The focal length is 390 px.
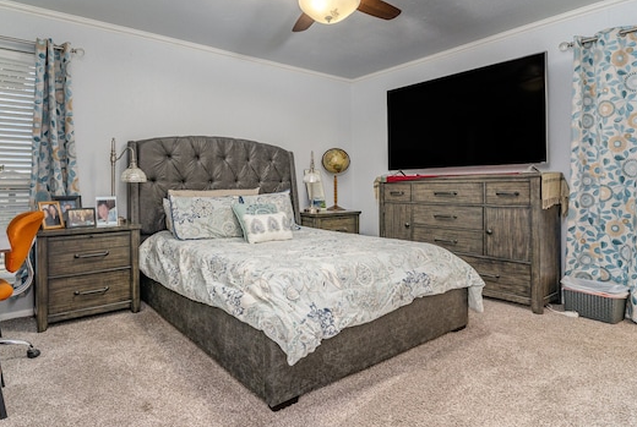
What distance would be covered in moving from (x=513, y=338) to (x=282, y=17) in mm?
2958

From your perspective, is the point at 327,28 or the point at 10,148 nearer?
the point at 10,148

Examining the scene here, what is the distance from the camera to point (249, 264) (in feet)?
6.52

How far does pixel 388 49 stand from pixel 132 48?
253 cm

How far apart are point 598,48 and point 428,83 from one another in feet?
4.64

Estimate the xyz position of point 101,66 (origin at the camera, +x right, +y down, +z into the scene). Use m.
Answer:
(-1.89, -1.28, 3.17)

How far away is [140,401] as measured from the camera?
176 cm

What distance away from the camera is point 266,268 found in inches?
75.4

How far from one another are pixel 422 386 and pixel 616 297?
6.42 ft

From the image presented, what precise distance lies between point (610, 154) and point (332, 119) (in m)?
2.87

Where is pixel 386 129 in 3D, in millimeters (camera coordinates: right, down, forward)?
(823, -1045, 4787)

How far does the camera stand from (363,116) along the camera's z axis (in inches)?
199

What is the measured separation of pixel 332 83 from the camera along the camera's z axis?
4.95m

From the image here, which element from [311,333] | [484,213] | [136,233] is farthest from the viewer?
[484,213]

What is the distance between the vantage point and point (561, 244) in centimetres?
354

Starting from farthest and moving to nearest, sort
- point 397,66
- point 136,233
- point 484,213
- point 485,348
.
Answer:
point 397,66
point 484,213
point 136,233
point 485,348

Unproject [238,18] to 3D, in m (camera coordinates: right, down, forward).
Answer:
(-0.68, -1.64, 3.14)

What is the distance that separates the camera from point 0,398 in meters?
1.59

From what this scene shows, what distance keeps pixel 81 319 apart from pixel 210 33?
8.72ft

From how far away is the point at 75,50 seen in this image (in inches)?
118

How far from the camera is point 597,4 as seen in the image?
10.4ft

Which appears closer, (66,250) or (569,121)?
(66,250)

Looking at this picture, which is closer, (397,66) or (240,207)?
(240,207)
